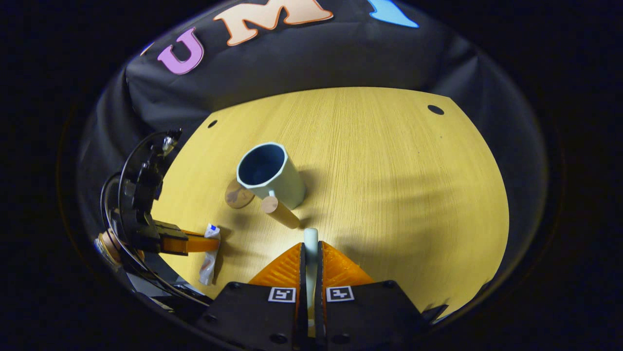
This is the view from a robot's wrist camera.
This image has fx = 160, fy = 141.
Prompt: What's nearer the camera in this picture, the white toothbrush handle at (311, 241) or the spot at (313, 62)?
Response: the white toothbrush handle at (311, 241)

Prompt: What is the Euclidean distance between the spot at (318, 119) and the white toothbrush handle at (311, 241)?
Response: approx. 30.9 centimeters

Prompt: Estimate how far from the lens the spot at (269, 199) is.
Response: approx. 15.0 centimeters

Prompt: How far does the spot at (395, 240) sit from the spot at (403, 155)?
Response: approx. 15.9 centimeters

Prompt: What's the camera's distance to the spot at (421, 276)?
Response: approx. 12.7 centimeters

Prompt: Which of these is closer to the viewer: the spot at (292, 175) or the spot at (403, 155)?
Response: the spot at (292, 175)

